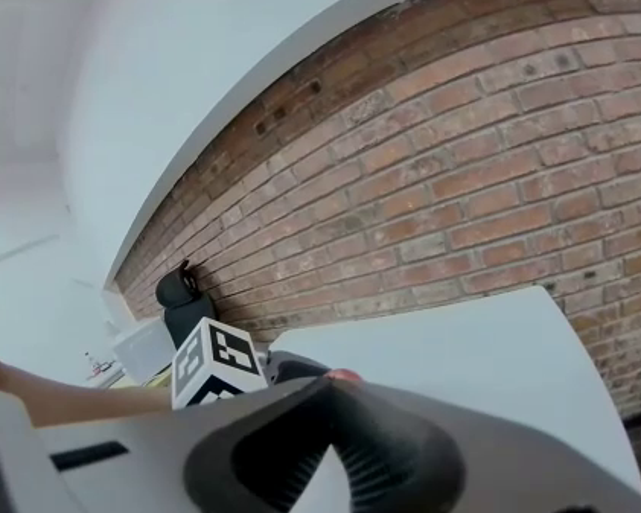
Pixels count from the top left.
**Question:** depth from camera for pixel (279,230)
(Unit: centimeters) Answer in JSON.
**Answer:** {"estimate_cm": 67.1}

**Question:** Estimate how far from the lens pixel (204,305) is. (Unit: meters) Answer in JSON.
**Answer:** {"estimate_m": 0.801}

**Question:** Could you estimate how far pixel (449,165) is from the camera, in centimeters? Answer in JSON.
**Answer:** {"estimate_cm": 41.0}

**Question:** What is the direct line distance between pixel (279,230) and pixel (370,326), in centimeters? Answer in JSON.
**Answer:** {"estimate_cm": 37.4}

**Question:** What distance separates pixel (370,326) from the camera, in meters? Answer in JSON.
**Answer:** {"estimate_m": 0.586}

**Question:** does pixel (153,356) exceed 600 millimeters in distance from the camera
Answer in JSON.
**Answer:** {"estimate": true}

